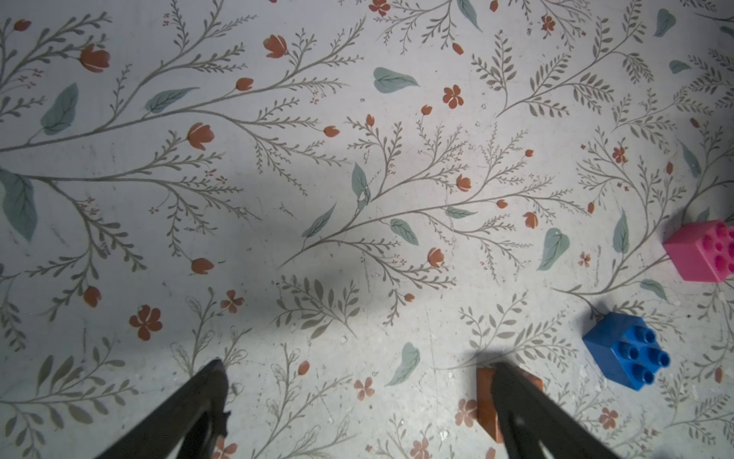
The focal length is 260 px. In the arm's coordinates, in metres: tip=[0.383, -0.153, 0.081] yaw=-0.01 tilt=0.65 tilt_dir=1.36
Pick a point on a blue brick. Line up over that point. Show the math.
Blue brick: at (625, 350)
Spot straight below the gripper: (351, 334)
Error right in the image: about 0.170 m
Error up in the image: about -0.010 m
Image right, in the arm's axes = (cos(yaw), sin(yaw)) = (cos(-0.01), sin(-0.01)) = (1.000, -0.010)
Image up, in the arm's axes = (-sin(yaw), cos(yaw)) = (0.010, 1.000)
Move = error right * image right + error up * image up = 0.170 * (1.000, -0.010) + (-0.010) * (0.010, 1.000) = (0.170, -0.012) m
New position = tip + move = (0.383, -0.153) + (0.170, -0.012) = (0.553, -0.165) m
Distance to move = sqrt(0.170^2 + (-0.012)^2) = 0.170 m
Already lined up (within 0.02 m)? 0.170 >= 0.02, so no
